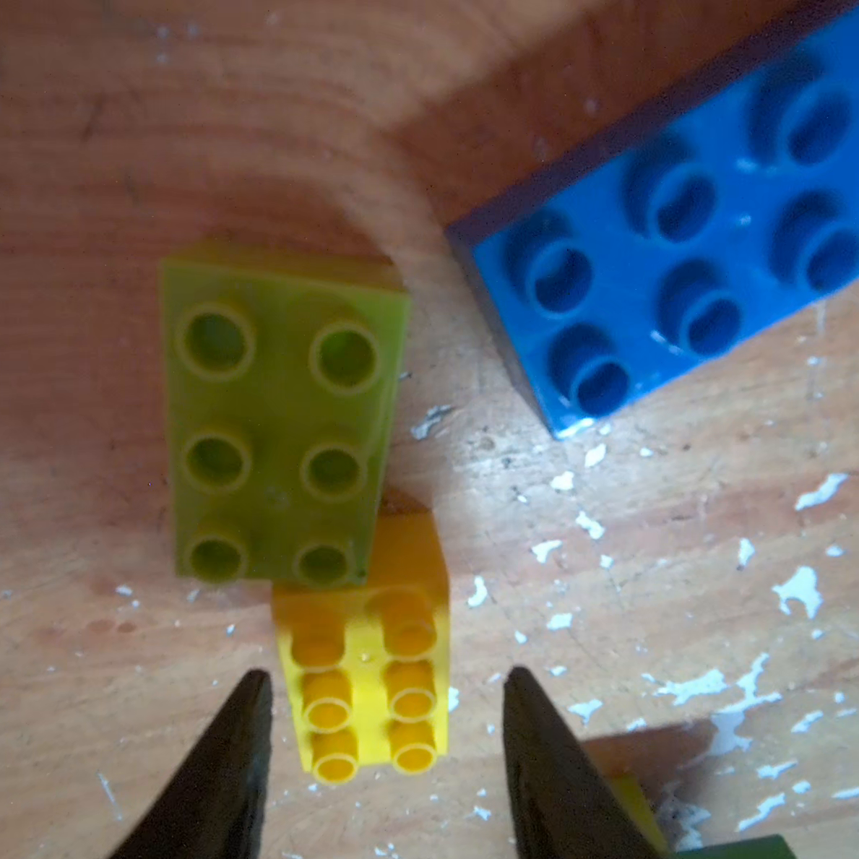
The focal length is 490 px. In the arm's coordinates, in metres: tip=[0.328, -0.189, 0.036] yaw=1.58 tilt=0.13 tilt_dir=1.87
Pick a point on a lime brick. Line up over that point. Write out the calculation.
Lime brick: at (280, 326)
Where the gripper would land: (386, 696)
Offset right in the image ≈ -0.013 m
Offset up in the image ≈ 0.069 m
Image right, in the arm's axes = (cos(yaw), sin(yaw)) = (cos(1.58), sin(1.58)) = (-0.009, 1.000)
Image up, in the arm's axes = (-sin(yaw), cos(yaw)) = (-1.000, -0.009)
Move = offset right · image right + offset up · image up = -0.013 · (-0.009, 1.000) + 0.069 · (-1.000, -0.009) = (-0.069, -0.014) m
New position = tip + move = (0.328, -0.189) + (-0.069, -0.014) = (0.259, -0.203) m
Distance to move = √((-0.069)² + (-0.014)²) = 0.070 m
Lined up before the move (within 0.02 m)? 0.070 ≥ 0.02, so no
